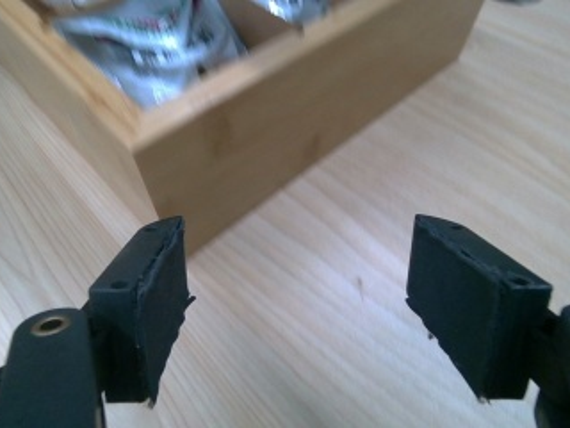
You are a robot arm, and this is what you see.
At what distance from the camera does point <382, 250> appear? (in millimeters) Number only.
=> 179
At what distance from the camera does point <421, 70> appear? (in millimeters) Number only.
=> 233
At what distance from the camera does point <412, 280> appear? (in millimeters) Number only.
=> 99
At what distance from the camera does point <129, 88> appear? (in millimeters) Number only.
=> 149
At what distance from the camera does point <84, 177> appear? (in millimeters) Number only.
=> 196
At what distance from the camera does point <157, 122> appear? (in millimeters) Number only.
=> 116
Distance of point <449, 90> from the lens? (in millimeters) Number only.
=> 246
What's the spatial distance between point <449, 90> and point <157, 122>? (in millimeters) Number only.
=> 198
